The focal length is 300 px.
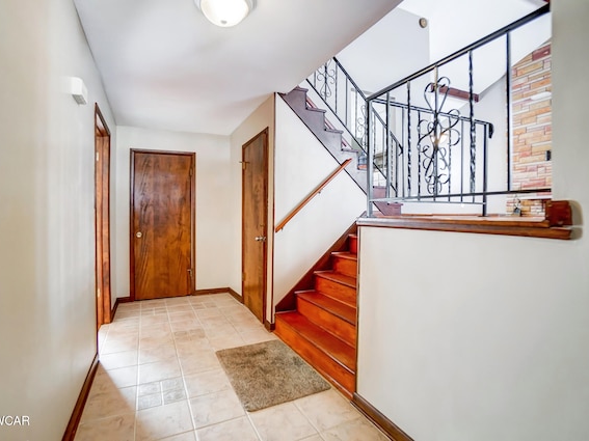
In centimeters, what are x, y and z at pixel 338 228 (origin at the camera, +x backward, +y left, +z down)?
(-347, -50, 10)

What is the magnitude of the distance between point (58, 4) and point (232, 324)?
9.85 feet

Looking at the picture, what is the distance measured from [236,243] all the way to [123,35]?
2934 millimetres

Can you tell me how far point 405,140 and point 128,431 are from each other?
4.99 metres

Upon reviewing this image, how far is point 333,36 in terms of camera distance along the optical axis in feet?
6.94

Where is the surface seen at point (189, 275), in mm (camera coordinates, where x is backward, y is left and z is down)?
(-4473, 1592, 833)

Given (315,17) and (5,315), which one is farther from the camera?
(315,17)

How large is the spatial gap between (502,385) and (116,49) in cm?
308

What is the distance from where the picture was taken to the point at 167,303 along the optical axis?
4107 mm

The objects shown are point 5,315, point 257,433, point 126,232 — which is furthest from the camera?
point 126,232

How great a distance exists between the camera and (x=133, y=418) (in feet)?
5.93

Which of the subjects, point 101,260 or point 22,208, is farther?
point 101,260

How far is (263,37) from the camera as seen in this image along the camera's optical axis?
2105mm

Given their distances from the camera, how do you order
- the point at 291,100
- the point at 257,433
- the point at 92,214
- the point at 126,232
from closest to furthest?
the point at 257,433 < the point at 92,214 < the point at 291,100 < the point at 126,232

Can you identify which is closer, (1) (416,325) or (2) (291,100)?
(1) (416,325)

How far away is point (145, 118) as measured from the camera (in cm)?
380

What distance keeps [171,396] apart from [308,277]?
173cm

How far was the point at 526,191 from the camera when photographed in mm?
1176

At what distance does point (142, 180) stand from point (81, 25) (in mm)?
2470

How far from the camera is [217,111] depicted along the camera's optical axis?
3596 mm

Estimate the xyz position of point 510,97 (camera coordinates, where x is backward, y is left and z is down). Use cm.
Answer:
(-136, -95, -55)

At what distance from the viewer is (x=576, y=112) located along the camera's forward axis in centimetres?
100

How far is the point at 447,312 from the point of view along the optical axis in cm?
144
